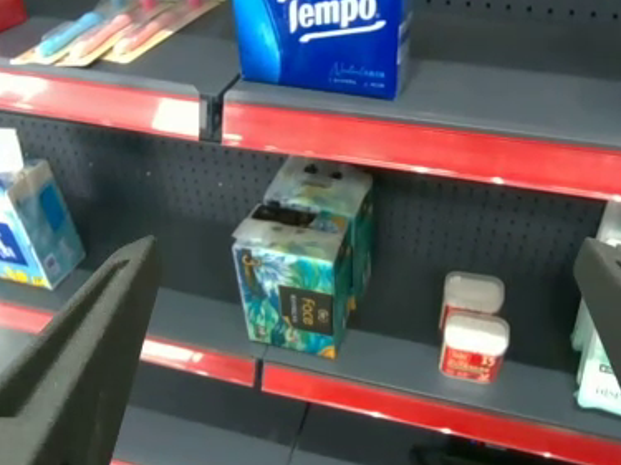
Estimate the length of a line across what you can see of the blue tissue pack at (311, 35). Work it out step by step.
Physical span ≈ 15.7 cm
Edge pixels: (237, 35), (408, 35)
Span in pixels = 408 - 237 = 171 px
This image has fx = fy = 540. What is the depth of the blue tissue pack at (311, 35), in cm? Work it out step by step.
Depth = focal length × physical span / span in pixels = 540 × 15.7 / 171 = 49.6 cm
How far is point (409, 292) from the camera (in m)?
0.865
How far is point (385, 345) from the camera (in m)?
0.779
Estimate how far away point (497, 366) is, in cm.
71.7
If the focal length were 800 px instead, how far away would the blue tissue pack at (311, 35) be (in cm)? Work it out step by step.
Depth = focal length × physical span / span in pixels = 800 × 15.7 / 171 = 73.5 cm
